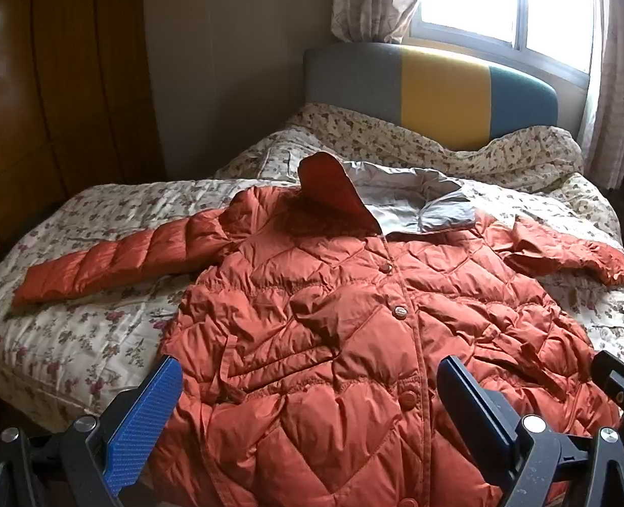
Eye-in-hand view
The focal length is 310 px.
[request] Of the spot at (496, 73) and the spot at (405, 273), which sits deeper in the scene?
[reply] The spot at (496, 73).
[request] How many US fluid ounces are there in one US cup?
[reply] Eight fluid ounces
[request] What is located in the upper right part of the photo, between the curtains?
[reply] A window
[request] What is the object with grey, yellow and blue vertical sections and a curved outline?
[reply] It is the headboard of a bed.
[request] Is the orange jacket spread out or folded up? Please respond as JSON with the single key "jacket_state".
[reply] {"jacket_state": "spread out"}
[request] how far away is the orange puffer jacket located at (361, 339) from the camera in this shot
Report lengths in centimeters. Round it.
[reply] 29 centimetres.
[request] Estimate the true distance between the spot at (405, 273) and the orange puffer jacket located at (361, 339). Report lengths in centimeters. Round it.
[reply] 14 centimetres.
